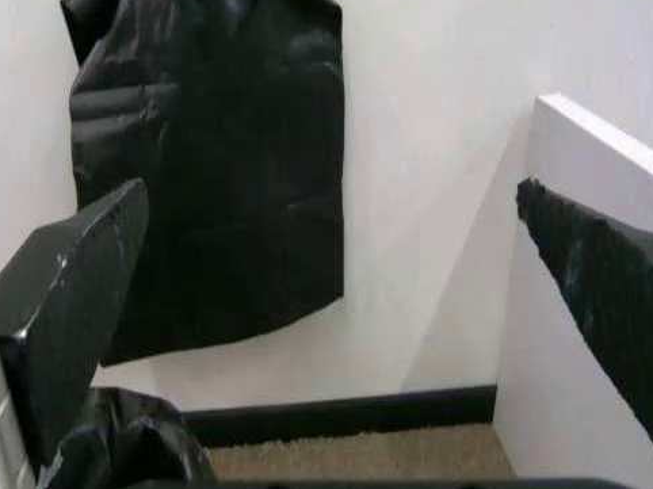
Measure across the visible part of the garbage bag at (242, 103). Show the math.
Actual size ≈ 28.0 cm
Opposite edges: (72, 115), (343, 97)
Size in the image = √((343 - 72)² + (115 - 97)²) = 272 px
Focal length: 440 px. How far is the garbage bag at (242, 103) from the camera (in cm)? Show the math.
Depth = focal length × actual size / size in the image = 440 × 28.0 / 272 = 45.3 cm
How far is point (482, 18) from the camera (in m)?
0.428
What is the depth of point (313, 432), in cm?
63.9
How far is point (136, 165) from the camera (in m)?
0.455
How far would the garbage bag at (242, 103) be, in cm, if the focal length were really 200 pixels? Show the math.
Depth = focal length × actual size / size in the image = 200 × 28.0 / 272 = 20.6 cm
